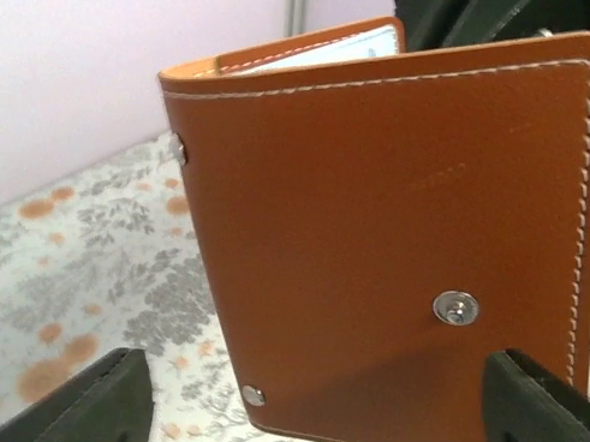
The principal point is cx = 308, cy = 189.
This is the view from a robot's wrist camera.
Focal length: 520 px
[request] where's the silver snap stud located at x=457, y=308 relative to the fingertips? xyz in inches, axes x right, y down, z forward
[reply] 1.2, -0.4, 0.6
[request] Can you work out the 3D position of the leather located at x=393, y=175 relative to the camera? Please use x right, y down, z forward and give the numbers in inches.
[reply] 0.6, -0.1, 3.9
